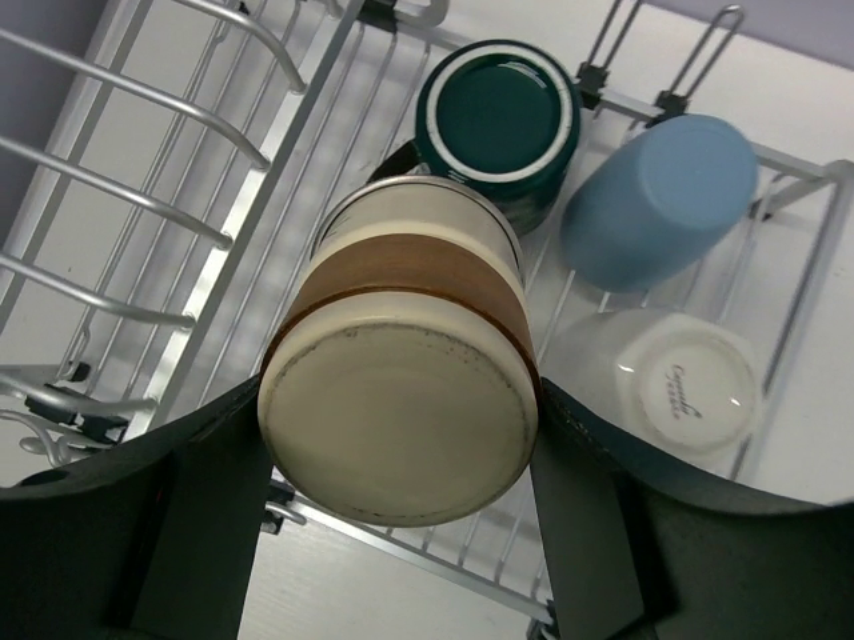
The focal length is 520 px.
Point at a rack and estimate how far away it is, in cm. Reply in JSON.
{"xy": [303, 87], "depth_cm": 17.4}
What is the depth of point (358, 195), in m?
0.161
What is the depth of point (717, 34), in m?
0.380
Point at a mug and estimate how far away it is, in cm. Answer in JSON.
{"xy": [659, 203], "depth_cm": 22.2}
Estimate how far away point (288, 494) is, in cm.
30.1
